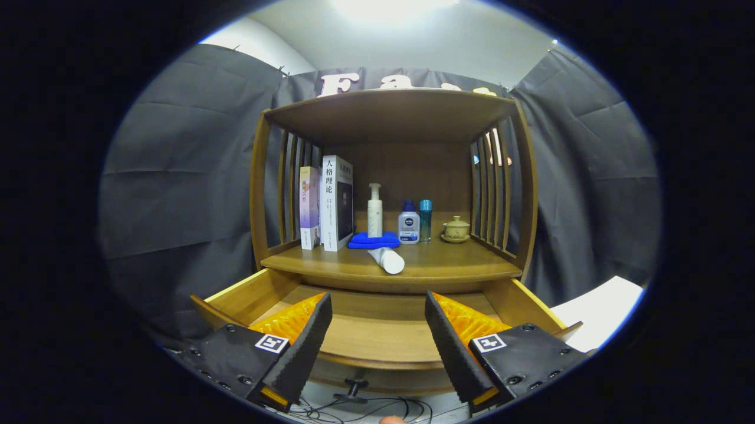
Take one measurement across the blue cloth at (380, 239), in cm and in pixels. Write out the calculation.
True size ≈ 12.7 cm
Edge pixels: (349, 241), (398, 239)
Size in the image = √((398 − 349)² + (241 − 239)²) = 49 px
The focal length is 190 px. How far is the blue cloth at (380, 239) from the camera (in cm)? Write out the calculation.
Depth = focal length × true size ÷ size in the image = 190 × 12.7 ÷ 49 = 49.2 cm
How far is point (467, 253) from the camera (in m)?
0.426
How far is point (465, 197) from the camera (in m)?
0.611
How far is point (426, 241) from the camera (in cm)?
54.9
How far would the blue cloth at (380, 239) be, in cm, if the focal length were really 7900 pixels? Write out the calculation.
Depth = focal length × true size ÷ size in the image = 7900 × 12.7 ÷ 49 = 2047.6 cm
